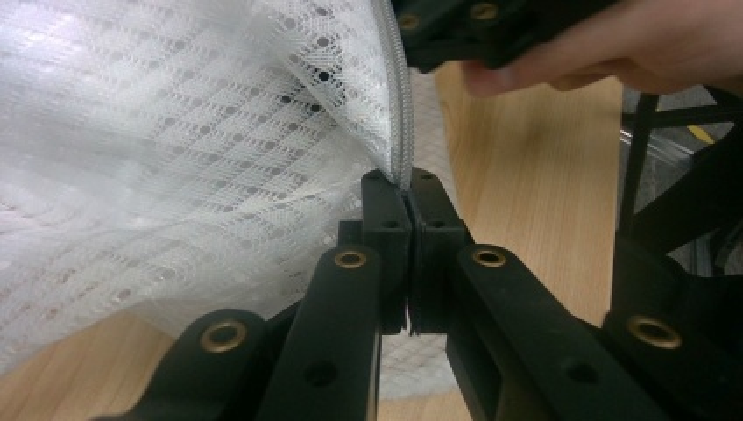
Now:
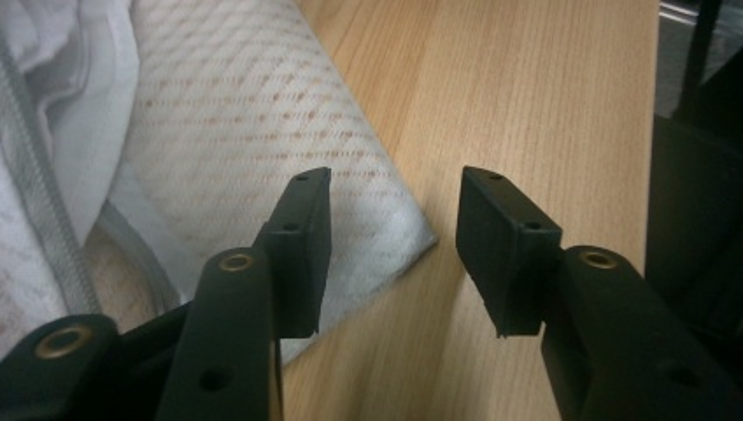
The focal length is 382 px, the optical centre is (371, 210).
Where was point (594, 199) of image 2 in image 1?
[580, 298]
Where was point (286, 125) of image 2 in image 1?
hidden
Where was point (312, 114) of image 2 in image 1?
hidden
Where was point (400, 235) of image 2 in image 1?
hidden
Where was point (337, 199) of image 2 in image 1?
hidden
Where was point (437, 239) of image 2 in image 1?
hidden
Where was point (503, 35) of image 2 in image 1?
[528, 187]
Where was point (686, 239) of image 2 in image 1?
hidden
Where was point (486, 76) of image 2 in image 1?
[517, 212]
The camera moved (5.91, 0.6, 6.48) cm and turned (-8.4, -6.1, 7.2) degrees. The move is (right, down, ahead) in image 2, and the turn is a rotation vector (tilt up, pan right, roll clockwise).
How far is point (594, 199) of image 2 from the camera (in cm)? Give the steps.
Same point in image 1: (580, 298)
Lens distortion: small
With the camera's turn undone = (580, 298) rotated by (8.4, 6.1, -7.2) degrees = (638, 214)
Shift in x = 638 - 594 = 44 px
Pixels from centre = 638 - 371 = 267 px
Depth = (focal length · move right - pixels from centre · move ahead) / shift = (382 · 5.91 - 267 · 6.48) / 44 = (2257.62 - 1730.16) / 44 = 527.46 / 44 = 12.0 cm
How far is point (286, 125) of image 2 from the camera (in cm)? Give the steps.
Same point in image 1: hidden, so can't triangulate
Depth ≈ 11.7 cm
